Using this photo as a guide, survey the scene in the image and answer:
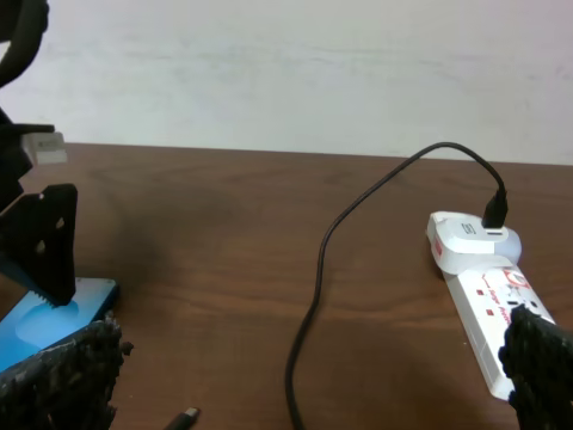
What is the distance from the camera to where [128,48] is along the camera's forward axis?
563 mm

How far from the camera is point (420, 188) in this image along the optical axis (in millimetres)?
520

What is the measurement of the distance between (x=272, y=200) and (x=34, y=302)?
26.8 cm

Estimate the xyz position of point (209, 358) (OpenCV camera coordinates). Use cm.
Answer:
(-5.7, 10.6, 28.9)

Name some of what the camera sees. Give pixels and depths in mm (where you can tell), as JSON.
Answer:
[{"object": "socket", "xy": [490, 298], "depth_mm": 302}, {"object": "cable", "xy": [316, 287]}]

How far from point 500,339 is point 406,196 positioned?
25.7 cm

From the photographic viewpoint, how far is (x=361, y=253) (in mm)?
395

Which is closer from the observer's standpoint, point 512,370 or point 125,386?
point 512,370

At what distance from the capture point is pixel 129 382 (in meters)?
0.272

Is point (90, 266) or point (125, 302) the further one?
point (90, 266)

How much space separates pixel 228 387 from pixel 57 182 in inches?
16.03

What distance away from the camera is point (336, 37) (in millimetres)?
532

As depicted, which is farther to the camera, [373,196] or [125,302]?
[373,196]

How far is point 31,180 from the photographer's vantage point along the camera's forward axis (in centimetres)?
53.2

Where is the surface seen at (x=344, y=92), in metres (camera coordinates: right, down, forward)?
(0.086, -0.181, 0.569)

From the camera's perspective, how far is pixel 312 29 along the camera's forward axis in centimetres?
52.9

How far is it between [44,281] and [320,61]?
0.453 m

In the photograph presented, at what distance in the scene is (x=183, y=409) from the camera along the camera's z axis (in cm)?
25.5
